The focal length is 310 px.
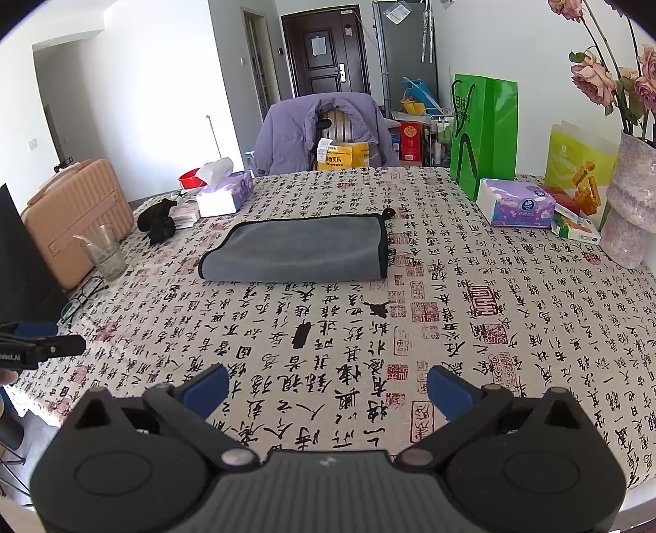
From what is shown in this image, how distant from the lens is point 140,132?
2.581 meters

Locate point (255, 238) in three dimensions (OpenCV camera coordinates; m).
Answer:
(-0.134, -0.104, 0.540)

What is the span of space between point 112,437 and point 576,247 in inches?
25.37

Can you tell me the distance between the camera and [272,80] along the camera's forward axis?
342.1cm

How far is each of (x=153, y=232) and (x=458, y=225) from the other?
25.52 inches

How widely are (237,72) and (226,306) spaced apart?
3.164 m

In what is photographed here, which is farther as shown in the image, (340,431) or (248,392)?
(248,392)

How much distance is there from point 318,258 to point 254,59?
377.5cm

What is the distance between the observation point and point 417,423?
0.266m

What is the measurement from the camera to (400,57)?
2260 mm

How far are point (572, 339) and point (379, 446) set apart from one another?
28.0 centimetres

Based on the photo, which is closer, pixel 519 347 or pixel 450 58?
pixel 519 347

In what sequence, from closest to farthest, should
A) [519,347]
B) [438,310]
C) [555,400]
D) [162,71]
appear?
[555,400] < [519,347] < [438,310] < [162,71]

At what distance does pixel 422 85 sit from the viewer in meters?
2.107

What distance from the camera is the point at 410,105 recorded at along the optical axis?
2189mm

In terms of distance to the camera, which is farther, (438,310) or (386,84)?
(386,84)

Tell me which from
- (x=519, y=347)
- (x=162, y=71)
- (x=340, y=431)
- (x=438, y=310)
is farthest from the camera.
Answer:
(x=162, y=71)

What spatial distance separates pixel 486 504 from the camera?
39 millimetres

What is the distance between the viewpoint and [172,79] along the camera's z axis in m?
2.175

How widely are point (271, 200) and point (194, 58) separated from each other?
105.51 inches

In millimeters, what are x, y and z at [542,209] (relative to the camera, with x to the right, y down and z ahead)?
(393, -158, 446)

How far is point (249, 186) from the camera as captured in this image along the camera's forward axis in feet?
2.397

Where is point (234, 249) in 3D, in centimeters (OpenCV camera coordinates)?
(-16.7, -8.2, 51.7)
